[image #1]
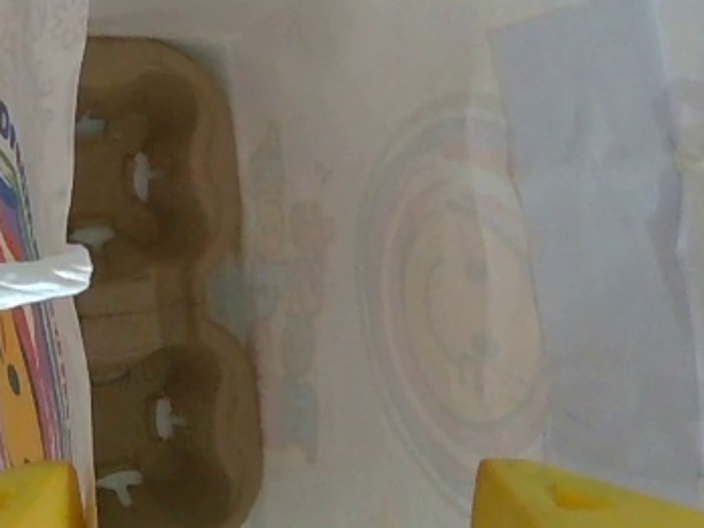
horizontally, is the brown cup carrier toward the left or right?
left
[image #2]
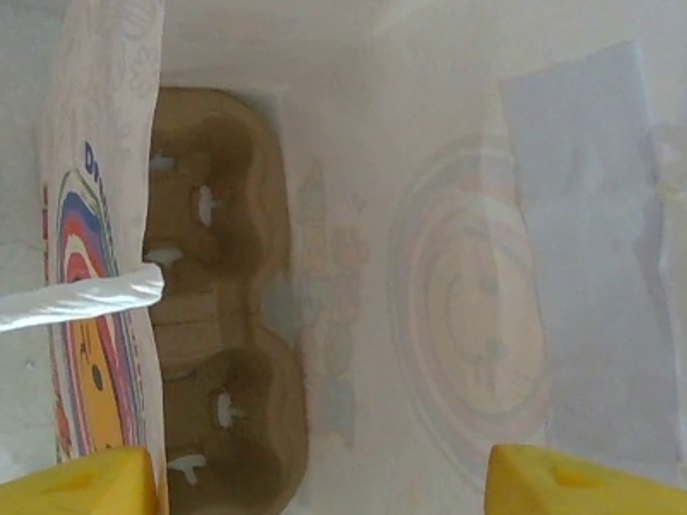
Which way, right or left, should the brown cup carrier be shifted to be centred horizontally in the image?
right
